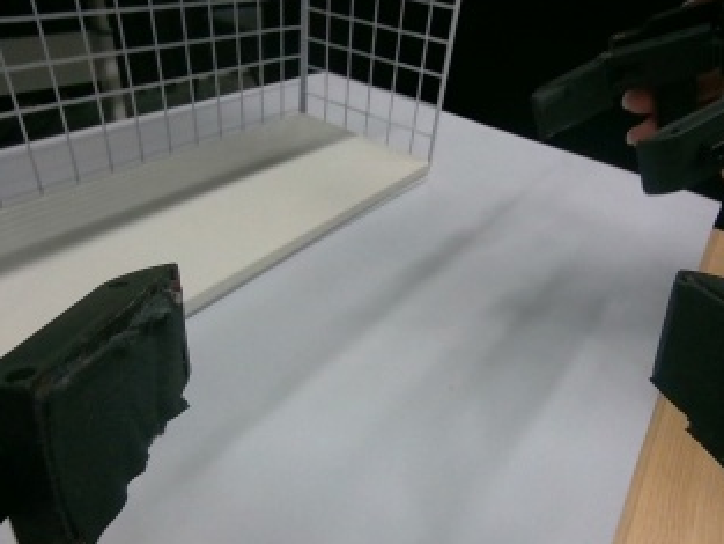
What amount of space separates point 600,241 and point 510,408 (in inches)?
8.07

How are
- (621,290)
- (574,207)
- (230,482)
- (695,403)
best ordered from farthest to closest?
(574,207) > (621,290) > (230,482) > (695,403)

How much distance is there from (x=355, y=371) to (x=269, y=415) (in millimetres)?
50

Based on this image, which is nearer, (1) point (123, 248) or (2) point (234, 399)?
(2) point (234, 399)

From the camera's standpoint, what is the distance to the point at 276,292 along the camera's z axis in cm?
30.4

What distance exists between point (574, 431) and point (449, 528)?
0.09 m

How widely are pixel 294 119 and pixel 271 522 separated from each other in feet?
1.28

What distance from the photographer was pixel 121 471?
7.1 cm

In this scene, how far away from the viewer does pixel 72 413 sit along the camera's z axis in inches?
2.42

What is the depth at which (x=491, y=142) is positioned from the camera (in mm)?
540

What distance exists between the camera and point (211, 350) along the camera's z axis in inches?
10.30

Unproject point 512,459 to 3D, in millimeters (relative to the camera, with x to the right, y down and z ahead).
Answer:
(69, 86, 228)

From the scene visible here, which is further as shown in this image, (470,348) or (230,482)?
(470,348)

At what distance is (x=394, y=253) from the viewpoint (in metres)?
0.35

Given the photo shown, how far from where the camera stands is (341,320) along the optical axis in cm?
29.1

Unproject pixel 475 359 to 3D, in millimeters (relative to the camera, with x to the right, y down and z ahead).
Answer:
(63, 49, 276)

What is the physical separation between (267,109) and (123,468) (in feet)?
1.59

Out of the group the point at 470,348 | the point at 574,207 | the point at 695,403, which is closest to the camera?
the point at 695,403

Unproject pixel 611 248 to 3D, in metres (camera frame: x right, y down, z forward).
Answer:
(0.195, -0.018, 0.386)

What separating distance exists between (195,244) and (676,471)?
11.71 inches

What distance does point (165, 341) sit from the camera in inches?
3.25

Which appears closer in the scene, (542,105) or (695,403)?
(695,403)

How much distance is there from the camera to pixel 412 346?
28.0cm
